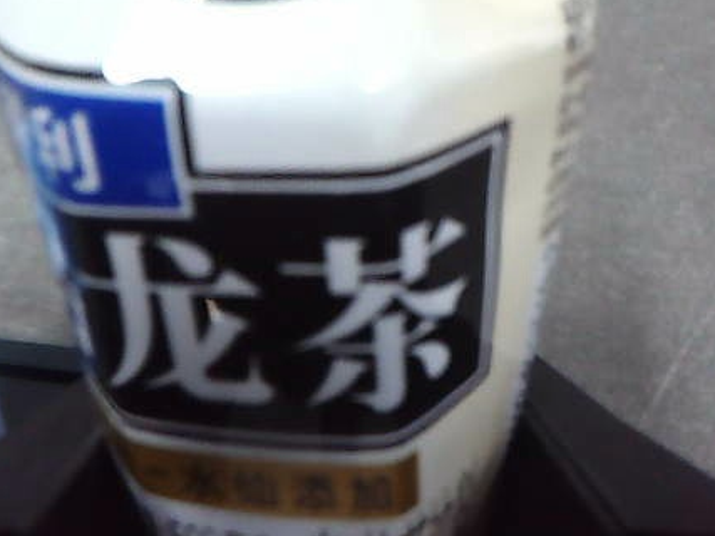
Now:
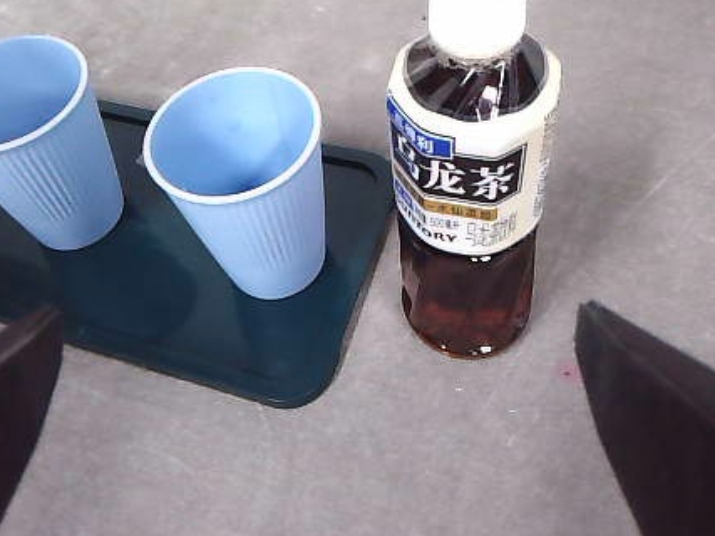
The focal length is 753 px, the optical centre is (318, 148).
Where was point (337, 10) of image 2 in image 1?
hidden
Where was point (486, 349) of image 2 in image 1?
out of view
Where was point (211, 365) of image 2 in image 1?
out of view
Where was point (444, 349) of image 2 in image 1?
out of view
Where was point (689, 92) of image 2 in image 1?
[665, 224]
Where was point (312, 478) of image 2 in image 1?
out of view
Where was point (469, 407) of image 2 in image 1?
out of view
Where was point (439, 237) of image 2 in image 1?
out of view
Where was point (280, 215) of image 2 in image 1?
out of view
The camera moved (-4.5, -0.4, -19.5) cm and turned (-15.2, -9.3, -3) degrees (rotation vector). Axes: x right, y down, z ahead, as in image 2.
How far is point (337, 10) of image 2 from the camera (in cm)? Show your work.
In image 1: hidden, so can't triangulate
Depth ≈ 55.5 cm
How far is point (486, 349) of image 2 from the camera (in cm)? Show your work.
In image 1: out of view, so can't triangulate
Depth ≈ 36.8 cm
